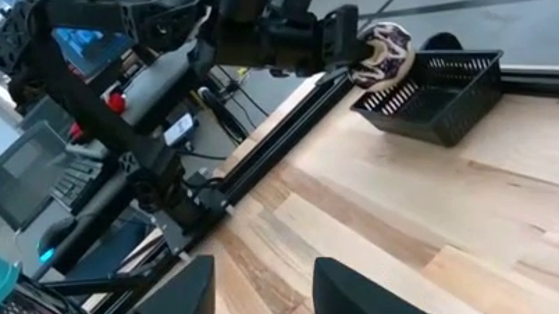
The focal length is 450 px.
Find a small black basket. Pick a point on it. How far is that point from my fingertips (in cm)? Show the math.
Where the fingertips would meet: pixel (267, 275), depth ≈ 10.9 cm
Small black basket: pixel (431, 91), depth ≈ 60.0 cm
Ahead = object depth - fingertip depth = 60.0 - 10.9 = 49.1 cm
Right of the fingertips ≈ 26.6 cm
Down from the fingertips ≈ -16.1 cm
Total distance = √(ahead² + right² + down²) = √(49.1² + 26.6² + (-16.1)²) = 58.1 cm
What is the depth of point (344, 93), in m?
0.77
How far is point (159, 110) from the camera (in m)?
1.13
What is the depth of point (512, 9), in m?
2.26
